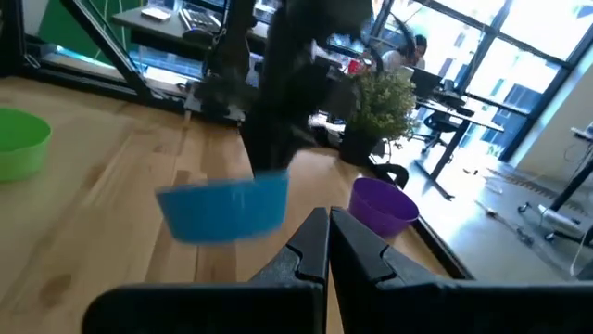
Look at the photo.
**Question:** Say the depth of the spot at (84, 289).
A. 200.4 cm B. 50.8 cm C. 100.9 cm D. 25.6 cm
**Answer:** D

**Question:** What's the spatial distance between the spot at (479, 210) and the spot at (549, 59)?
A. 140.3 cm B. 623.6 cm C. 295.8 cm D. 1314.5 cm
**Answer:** C

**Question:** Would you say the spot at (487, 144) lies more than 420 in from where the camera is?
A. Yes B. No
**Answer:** B

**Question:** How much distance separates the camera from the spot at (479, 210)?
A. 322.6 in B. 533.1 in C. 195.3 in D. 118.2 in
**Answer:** D

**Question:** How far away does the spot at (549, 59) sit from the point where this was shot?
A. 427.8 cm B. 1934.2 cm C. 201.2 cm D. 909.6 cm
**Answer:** A

